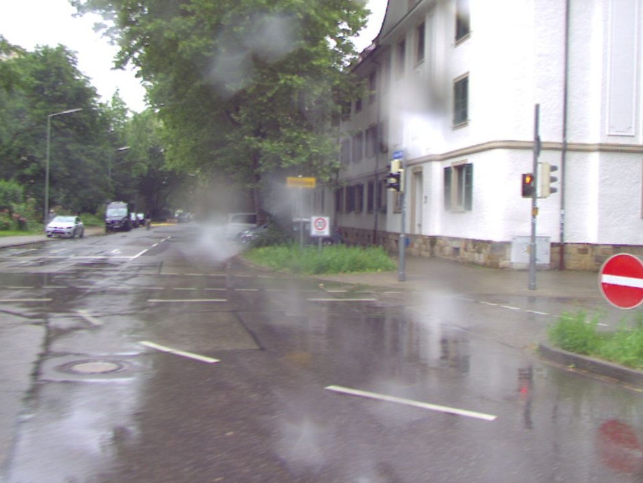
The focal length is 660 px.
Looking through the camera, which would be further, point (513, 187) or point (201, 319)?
point (513, 187)

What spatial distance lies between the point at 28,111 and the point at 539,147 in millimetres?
53921

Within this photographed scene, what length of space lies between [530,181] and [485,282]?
2792 mm

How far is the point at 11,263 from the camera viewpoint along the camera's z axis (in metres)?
19.7

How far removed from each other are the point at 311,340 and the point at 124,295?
30.6 ft

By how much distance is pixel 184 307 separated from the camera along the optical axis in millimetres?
11100

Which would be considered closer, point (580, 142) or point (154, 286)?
point (154, 286)

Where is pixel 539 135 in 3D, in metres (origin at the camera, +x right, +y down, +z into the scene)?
(6.79, -3.21, 20.96)

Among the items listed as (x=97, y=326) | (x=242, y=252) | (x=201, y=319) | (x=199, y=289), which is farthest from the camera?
(x=242, y=252)

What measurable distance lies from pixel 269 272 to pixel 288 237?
4560 millimetres

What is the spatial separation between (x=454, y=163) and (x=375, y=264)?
20.2 feet

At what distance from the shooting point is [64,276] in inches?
642

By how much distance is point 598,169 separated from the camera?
2118cm

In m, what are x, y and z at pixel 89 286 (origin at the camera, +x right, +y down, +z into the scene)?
(-4.96, 0.92, 13.81)

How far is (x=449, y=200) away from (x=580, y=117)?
548 centimetres

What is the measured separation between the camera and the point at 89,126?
227ft

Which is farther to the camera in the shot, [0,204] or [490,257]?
[0,204]

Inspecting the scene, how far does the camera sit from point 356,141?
40225mm

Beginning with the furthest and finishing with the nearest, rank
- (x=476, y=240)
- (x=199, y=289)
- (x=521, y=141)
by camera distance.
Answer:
(x=476, y=240) → (x=521, y=141) → (x=199, y=289)

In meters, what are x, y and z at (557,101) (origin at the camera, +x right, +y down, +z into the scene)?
(7.37, -4.22, 21.01)

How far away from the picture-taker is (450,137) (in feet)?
81.5

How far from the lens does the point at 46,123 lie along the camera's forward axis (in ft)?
202

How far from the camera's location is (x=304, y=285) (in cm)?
2045
